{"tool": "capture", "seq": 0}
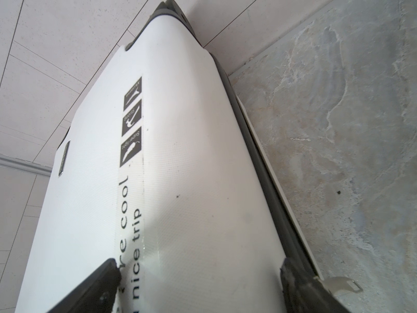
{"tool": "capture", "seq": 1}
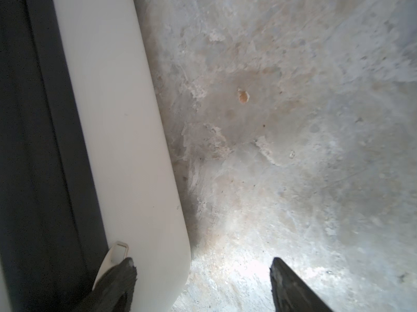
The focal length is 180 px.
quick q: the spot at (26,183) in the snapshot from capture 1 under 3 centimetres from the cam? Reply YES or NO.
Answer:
NO
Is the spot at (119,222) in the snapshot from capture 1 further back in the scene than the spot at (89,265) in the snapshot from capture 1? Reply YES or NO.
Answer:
YES
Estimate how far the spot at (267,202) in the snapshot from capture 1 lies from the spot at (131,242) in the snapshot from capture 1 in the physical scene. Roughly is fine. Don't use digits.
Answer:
ten centimetres
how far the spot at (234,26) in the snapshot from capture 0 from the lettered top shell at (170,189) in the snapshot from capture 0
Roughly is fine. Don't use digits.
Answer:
thirty-six centimetres
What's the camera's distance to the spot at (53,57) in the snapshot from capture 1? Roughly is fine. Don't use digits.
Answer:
eight centimetres
